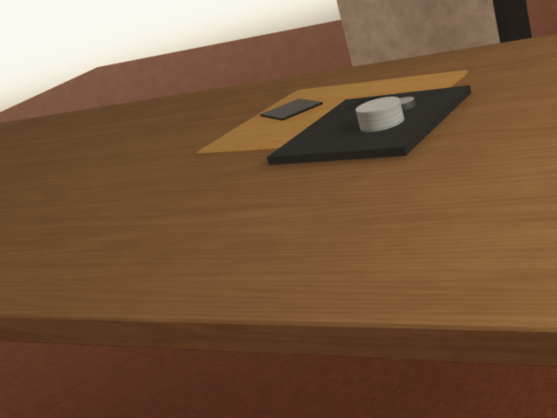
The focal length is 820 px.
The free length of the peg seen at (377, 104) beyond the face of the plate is 1 inch.
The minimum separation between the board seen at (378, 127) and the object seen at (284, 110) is 2 inches.
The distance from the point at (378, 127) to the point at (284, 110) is 10 inches.
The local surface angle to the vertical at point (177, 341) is 0 deg.
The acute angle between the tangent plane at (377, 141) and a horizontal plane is 0 deg.
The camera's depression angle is 20 deg.
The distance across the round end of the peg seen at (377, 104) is 2 inches.
